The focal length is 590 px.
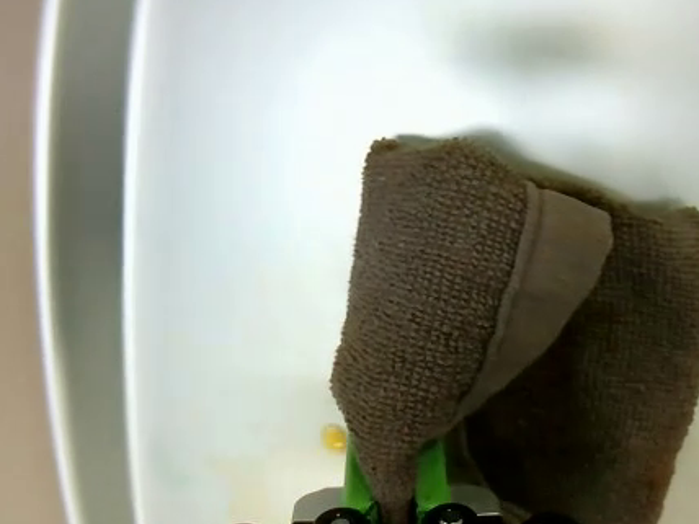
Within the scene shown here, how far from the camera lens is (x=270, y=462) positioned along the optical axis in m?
0.19

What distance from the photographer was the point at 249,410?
0.19 metres

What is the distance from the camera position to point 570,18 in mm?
136

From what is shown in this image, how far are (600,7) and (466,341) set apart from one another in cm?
9.2

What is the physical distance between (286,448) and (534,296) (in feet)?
0.35

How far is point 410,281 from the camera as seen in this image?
12.0 centimetres

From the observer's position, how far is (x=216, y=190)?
0.564ft

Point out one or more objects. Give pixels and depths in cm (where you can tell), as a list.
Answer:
- orange crumb (335, 438)
- cloth (503, 317): 11.8 cm
- tray floor (260, 119): 16.3 cm

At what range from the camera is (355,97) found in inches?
6.11

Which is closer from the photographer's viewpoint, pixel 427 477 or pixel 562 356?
pixel 427 477

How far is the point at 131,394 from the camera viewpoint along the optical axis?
0.20 m

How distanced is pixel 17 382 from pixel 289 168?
0.16 meters

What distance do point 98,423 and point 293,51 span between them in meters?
0.14

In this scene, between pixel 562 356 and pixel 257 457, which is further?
pixel 257 457

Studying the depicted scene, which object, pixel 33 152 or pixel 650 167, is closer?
pixel 650 167

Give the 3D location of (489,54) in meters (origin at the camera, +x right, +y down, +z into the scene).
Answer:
(0.035, -0.053, 0.144)

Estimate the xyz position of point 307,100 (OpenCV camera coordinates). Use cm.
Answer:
(-1.2, -4.4, 15.9)

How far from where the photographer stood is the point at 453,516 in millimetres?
107
